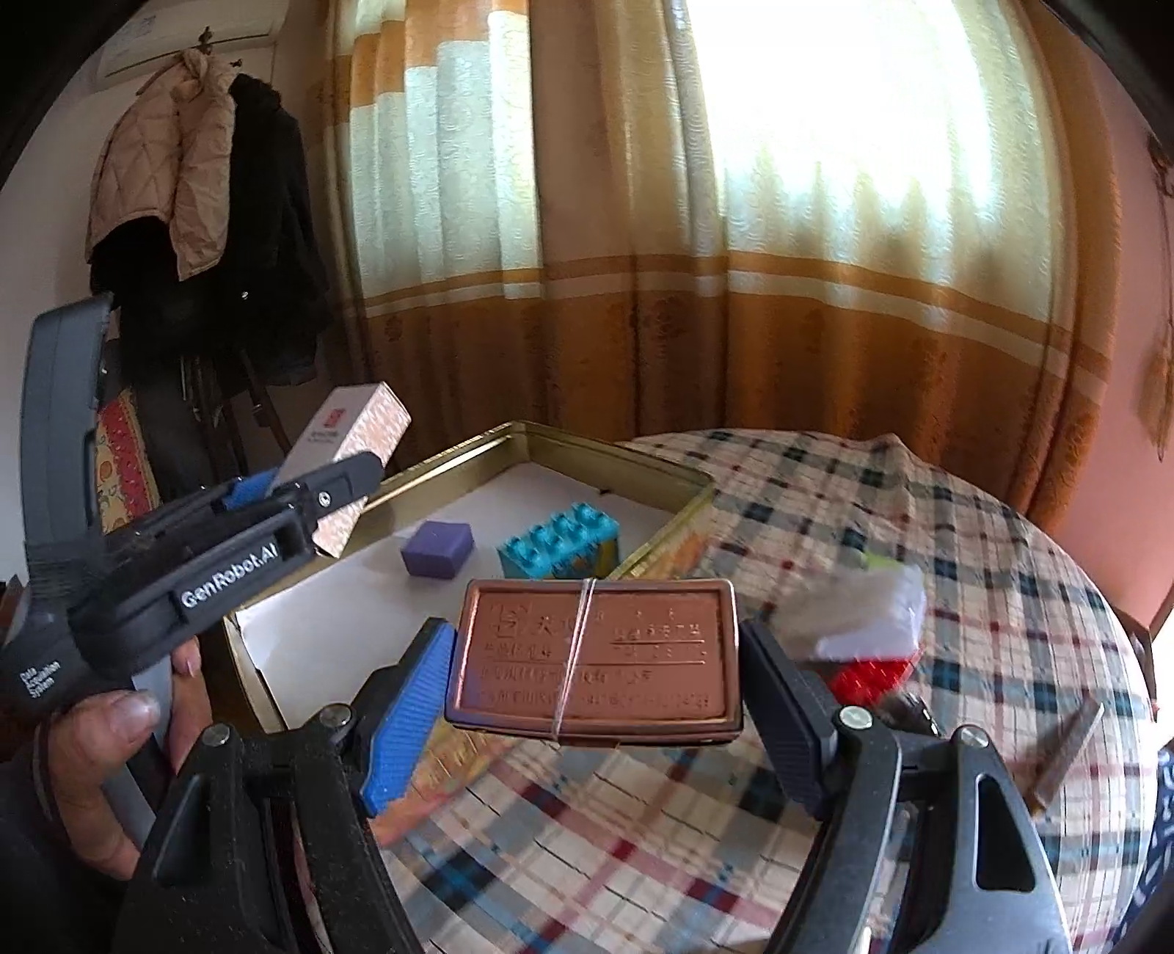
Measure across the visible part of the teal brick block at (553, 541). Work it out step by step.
Physical size ≈ 6.5 cm
Opposite edges: (502, 542), (617, 540)
Size in the image = √((617 - 502)² + (542 - 540)²) = 115 px
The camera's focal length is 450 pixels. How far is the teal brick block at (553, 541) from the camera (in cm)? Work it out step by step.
Depth = focal length · physical size / size in the image = 450 · 6.5 / 115 = 25.4 cm
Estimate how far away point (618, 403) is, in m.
0.816
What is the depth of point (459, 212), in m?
0.857
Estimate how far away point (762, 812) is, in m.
0.150
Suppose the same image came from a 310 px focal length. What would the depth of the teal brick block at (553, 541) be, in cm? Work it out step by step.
Depth = focal length · physical size / size in the image = 310 · 6.5 / 115 = 17.5 cm
